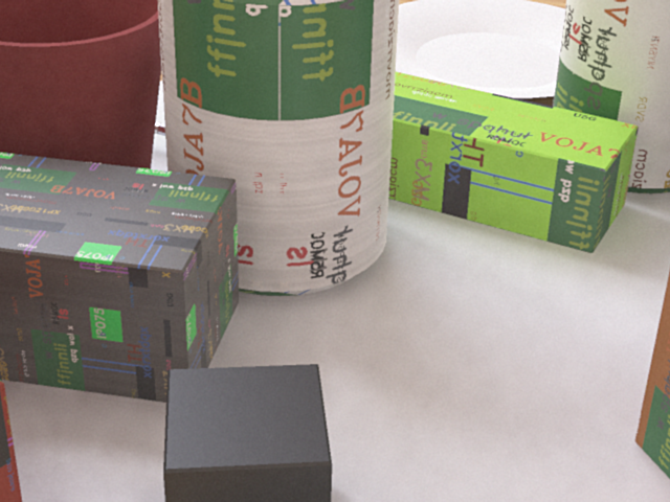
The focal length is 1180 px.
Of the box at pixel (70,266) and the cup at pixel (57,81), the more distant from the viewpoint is the cup.
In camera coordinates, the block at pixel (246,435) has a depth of 0.317 meters.
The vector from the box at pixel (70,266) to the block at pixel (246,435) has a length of 0.094 meters.
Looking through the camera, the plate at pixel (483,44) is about 0.673 meters away.
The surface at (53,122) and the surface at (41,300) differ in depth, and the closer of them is the surface at (41,300).
